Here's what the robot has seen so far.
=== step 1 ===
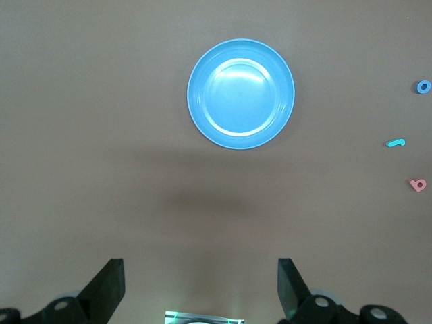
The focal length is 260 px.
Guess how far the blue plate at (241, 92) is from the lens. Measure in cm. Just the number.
49.5
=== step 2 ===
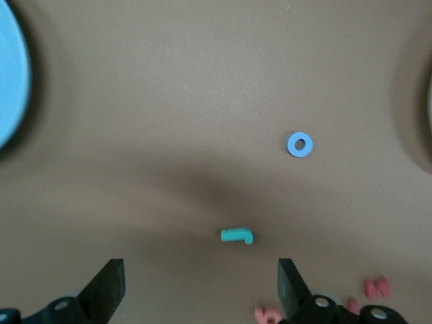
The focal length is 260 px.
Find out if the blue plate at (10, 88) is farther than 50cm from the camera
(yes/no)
no
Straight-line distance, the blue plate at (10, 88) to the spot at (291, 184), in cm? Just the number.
27.9
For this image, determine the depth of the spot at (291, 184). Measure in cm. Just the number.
26.8
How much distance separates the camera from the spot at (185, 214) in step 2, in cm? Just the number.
27.0
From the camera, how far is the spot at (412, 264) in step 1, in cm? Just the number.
58.9
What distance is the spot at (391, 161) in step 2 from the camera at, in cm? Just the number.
26.6
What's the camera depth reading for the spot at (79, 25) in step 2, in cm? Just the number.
24.0
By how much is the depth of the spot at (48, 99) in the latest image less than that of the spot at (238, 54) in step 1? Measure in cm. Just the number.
22.7
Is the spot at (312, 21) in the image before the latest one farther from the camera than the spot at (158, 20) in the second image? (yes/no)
yes
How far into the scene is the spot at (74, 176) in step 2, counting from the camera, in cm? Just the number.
26.2
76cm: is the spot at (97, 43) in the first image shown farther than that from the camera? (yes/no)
no
